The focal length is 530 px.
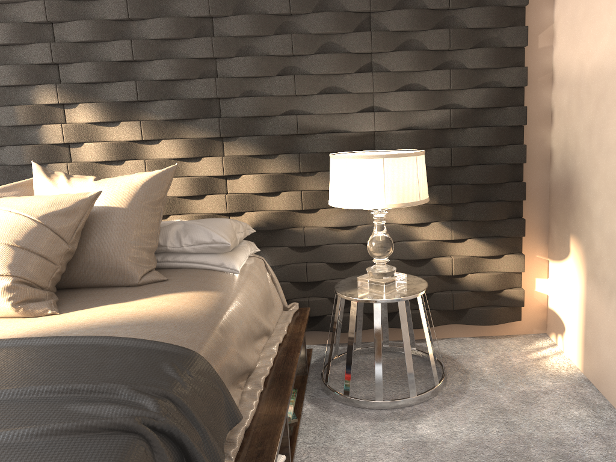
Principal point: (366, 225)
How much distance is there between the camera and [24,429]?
109 cm

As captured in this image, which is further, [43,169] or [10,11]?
[10,11]

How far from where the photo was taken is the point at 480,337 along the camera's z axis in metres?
3.05

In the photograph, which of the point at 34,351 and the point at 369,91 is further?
the point at 369,91

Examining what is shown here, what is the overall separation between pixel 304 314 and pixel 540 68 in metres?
1.81

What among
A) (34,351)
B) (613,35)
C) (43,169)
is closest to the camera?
(34,351)

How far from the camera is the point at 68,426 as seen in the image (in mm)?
1109

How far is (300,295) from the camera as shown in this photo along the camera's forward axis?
9.65 ft

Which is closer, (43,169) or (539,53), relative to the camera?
(43,169)

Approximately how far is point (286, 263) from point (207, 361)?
1330 mm

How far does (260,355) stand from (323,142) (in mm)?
1137

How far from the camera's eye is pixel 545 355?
9.16ft

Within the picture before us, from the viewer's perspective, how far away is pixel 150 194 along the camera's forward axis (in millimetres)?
2249

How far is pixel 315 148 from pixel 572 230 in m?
1.37

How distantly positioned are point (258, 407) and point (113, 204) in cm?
102

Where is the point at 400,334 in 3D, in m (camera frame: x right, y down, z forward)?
(0.20, 0.63, 3.06)

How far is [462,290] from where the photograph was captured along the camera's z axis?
2962 millimetres

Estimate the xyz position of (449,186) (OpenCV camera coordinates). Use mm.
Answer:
(445, -211, 2820)

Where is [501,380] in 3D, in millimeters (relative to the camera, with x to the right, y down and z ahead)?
(647, 742, 2537)

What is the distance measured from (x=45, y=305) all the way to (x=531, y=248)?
2353mm

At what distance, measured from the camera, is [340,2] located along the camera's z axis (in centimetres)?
267

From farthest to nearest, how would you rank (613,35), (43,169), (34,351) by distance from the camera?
(43,169)
(613,35)
(34,351)

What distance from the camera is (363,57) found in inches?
107
